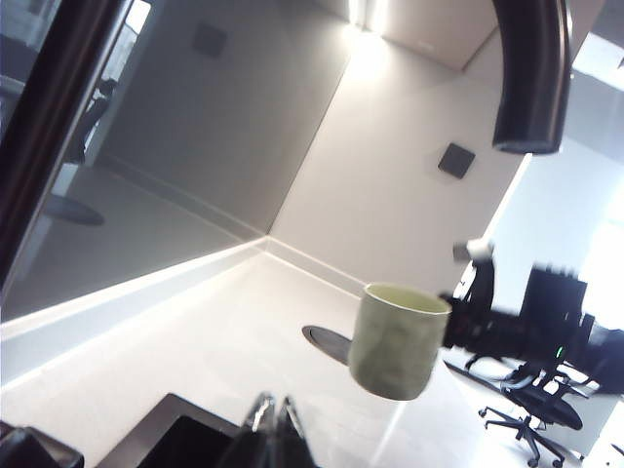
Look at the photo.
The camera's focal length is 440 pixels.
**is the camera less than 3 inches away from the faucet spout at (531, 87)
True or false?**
False.

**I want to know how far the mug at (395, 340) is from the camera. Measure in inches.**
Somewhere near 16.0 inches.

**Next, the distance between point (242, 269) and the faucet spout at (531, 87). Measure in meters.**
Looks like 0.978 meters.

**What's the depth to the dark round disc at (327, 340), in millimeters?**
848 millimeters or so.

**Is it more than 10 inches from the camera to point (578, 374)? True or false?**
True.

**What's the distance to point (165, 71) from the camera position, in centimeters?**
The camera is 45.5 centimeters from point (165, 71).

